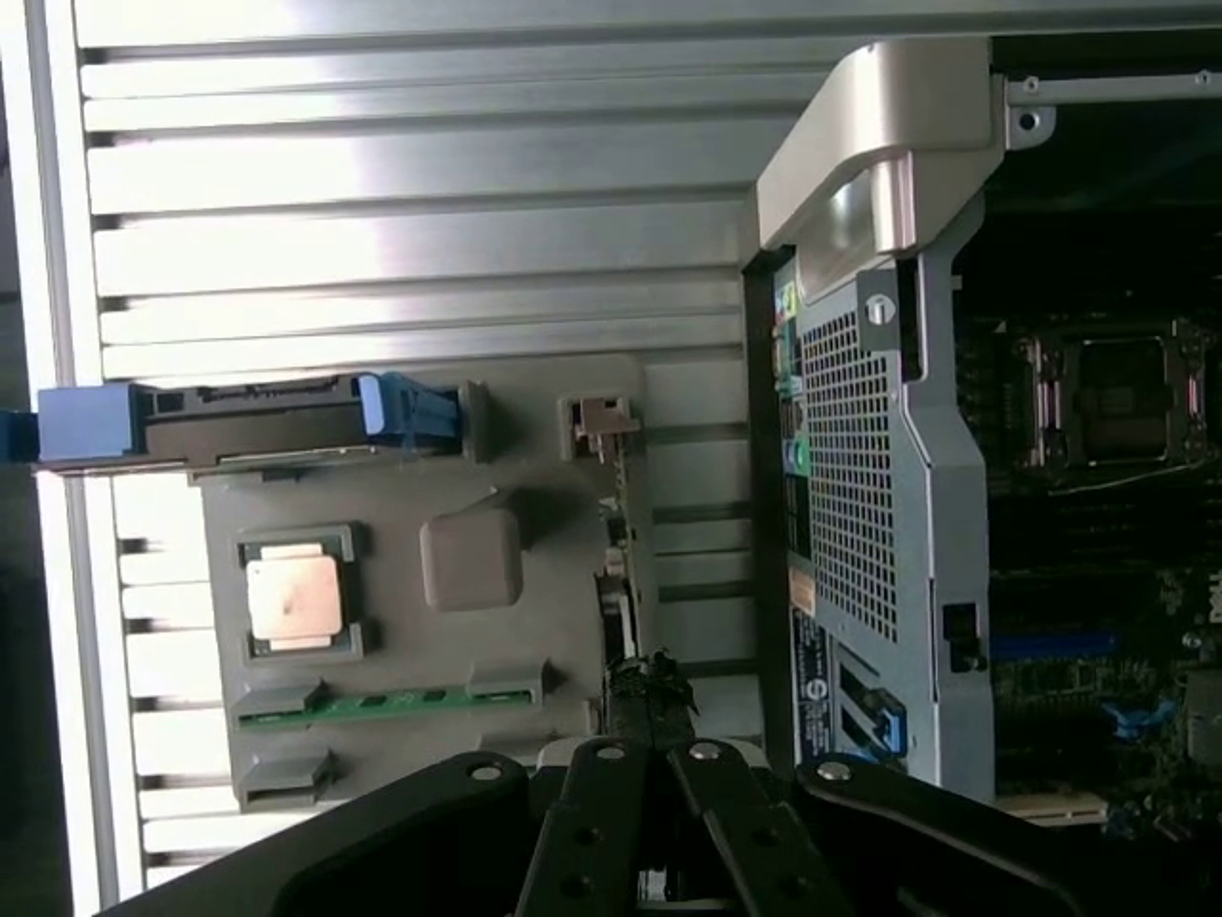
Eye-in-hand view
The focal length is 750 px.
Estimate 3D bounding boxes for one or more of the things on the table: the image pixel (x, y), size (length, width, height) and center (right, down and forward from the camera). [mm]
metal computer case: [852, 234], [257, 44, 168], [97, 12, 293] mm

